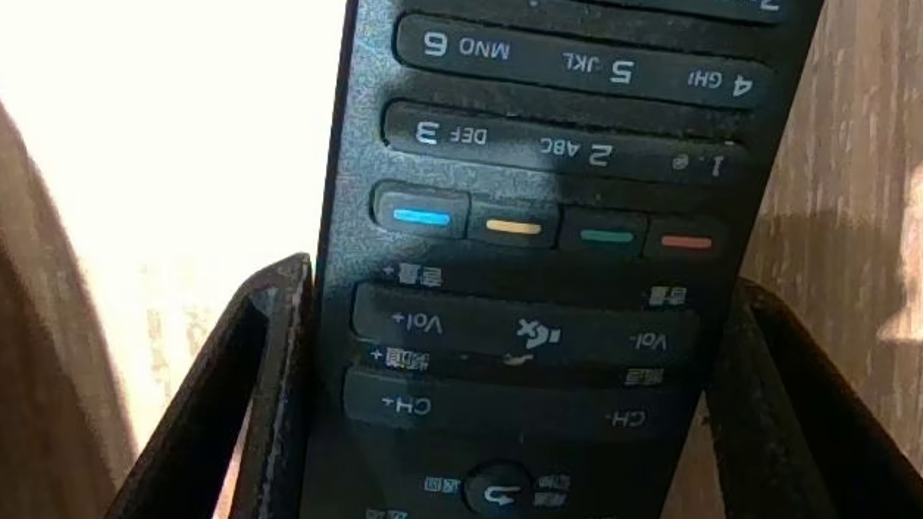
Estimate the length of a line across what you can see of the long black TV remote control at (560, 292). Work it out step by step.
Actual size ≈ 4.6 cm
Opposite edges: (320, 262), (726, 314)
Apparent size = √((726 − 320)² + (314 − 262)²) = 409 px
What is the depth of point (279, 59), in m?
0.140
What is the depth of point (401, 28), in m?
0.094
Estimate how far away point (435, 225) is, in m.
0.102
